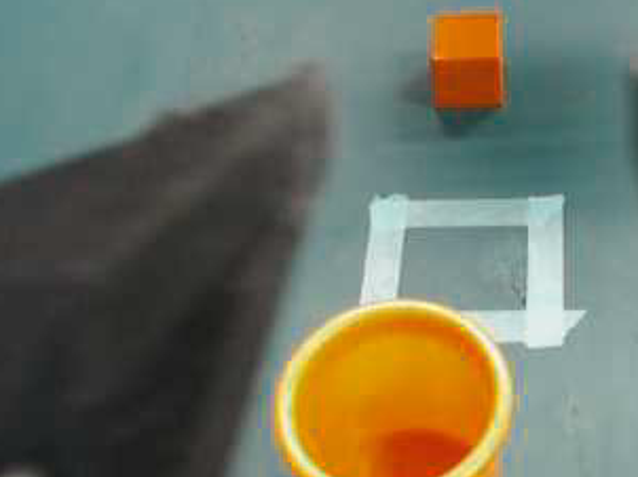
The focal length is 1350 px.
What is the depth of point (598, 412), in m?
0.378
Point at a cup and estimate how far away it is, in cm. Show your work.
Location: (393, 406)
Opposite edges: (275, 402), (512, 402)
Apparent span = 512 − 275 = 237 px
True span ≈ 5.6 cm
Distance = focal length × true span ÷ apparent span = 1350 × 5.6 ÷ 237 = 31.9 cm
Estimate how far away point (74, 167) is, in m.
0.120
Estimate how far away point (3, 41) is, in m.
0.522
